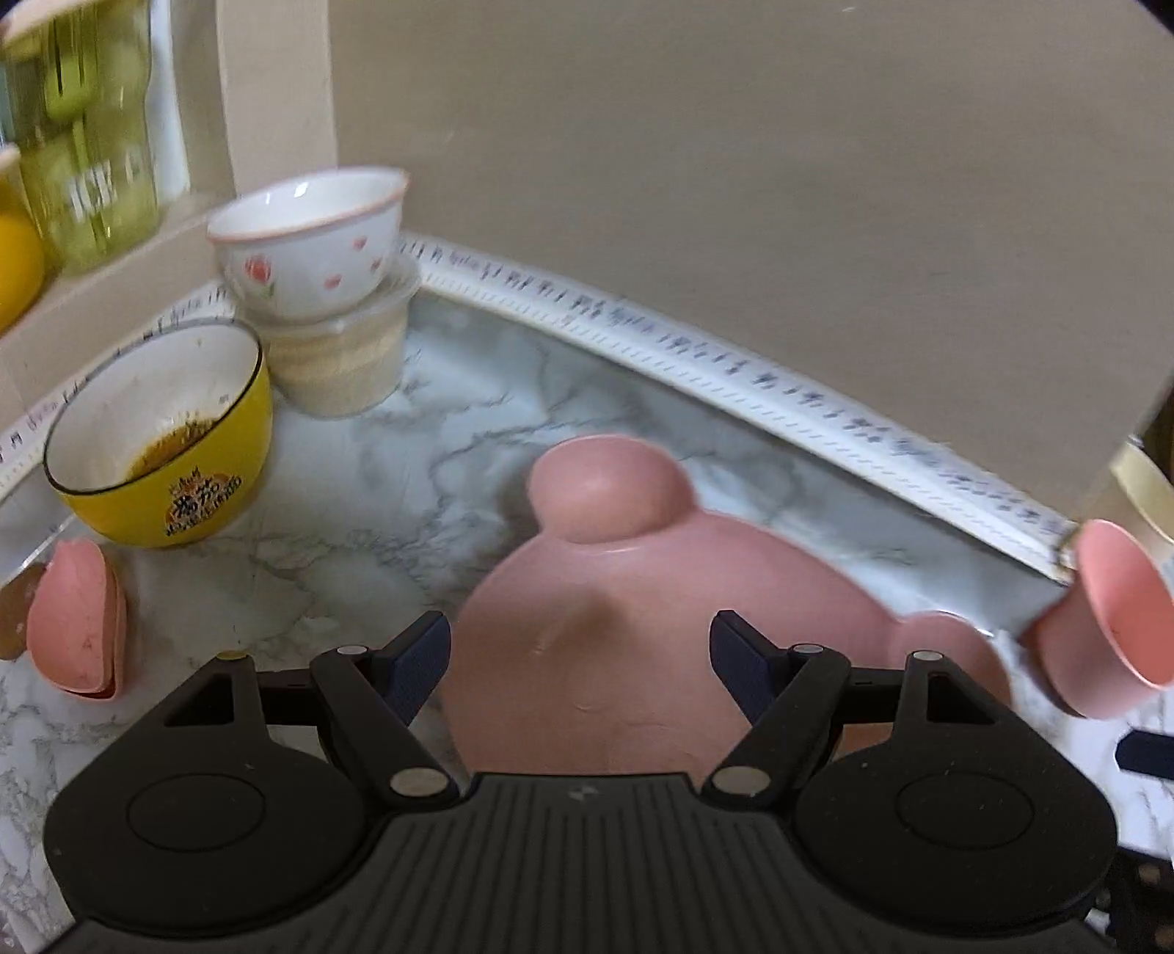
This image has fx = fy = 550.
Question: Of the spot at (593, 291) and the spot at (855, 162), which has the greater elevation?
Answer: The spot at (855, 162) is higher.

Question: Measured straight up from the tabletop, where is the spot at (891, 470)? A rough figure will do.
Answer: Its height is 6 centimetres.

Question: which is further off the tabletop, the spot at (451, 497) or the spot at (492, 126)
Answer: It's the spot at (492, 126).

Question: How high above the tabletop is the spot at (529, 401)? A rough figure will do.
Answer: Its height is 0 centimetres.

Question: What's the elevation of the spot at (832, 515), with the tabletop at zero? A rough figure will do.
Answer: Its height is 2 centimetres.

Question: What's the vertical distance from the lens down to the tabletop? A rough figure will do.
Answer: It's 20 centimetres up.

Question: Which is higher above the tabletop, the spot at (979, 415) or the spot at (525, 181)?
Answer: It's the spot at (525, 181).

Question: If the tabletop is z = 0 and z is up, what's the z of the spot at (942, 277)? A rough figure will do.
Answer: It's 15 centimetres up.

